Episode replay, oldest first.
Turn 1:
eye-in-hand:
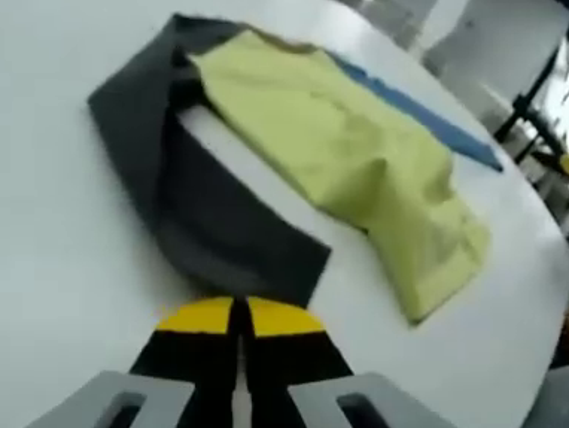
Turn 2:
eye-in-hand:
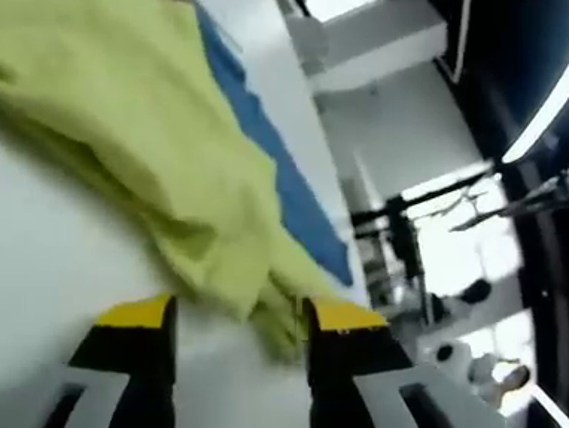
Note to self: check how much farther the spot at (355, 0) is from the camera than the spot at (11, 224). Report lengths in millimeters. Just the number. 4043
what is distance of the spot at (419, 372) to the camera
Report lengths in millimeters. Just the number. 71
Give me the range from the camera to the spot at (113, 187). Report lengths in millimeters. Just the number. 104
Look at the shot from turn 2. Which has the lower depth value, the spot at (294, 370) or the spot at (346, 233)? spot at (294, 370)
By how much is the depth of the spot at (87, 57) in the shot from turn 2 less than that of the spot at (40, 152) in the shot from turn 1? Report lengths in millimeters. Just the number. 51
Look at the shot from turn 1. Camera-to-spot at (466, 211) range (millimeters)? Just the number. 322
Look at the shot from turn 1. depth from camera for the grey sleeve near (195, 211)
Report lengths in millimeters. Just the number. 148
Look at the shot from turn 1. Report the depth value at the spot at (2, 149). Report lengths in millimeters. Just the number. 126
